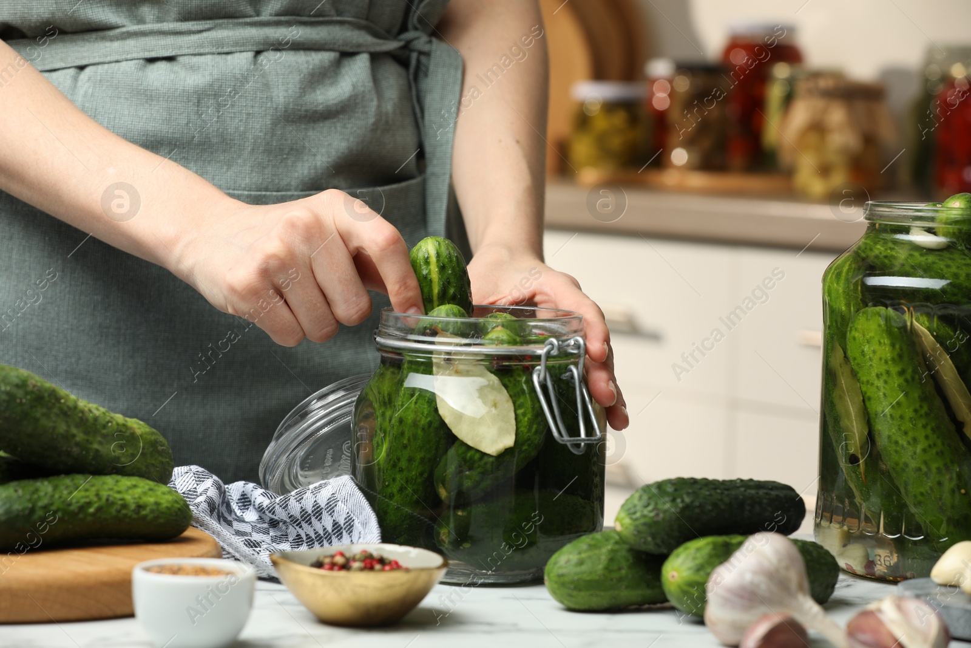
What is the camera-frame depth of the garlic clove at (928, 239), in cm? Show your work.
Edges: (909, 232), (945, 247)
Real span across the line of sight: about 2.1 cm
Span in the image = sqrt((945 - 909)^2 + (247 - 232)^2) = 39 px
Focal length: about 2430 px
Depth = focal length * real span / span in the image = 2430 * 2.1 / 39 = 130.8 cm
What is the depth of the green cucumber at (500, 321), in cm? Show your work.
Edges: (484, 325), (518, 327)
Real span across the line of sight: about 1.8 cm
Span in the image = sqrt((518 - 484)^2 + (327 - 325)^2) = 34 px
Depth = focal length * real span / span in the image = 2430 * 1.8 / 34 = 128.6 cm
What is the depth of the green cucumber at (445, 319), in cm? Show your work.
Edges: (415, 328), (476, 330)
Real span across the line of sight: about 3.2 cm
Span in the image = sqrt((476 - 415)^2 + (330 - 328)^2) = 61 px
Depth = focal length * real span / span in the image = 2430 * 3.2 / 61 = 127.5 cm
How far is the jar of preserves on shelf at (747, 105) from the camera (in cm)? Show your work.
Edges: (748, 24), (756, 169)
Real span across the line of sight: about 21.2 cm
Span in the image = sqrt((756 - 748)^2 + (169 - 24)^2) = 145 px
Depth = focal length * real span / span in the image = 2430 * 21.2 / 145 = 355.3 cm
